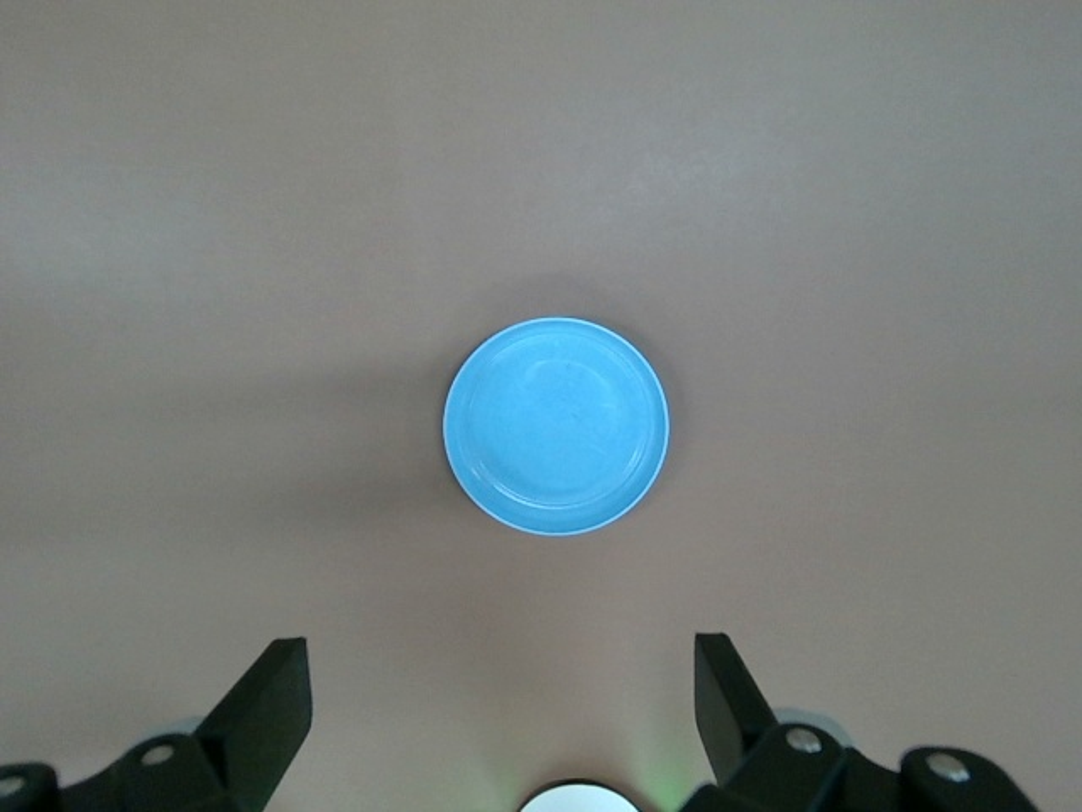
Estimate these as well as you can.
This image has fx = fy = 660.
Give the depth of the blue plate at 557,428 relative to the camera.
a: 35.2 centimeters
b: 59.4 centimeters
b
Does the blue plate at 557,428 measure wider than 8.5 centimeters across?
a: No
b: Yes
b
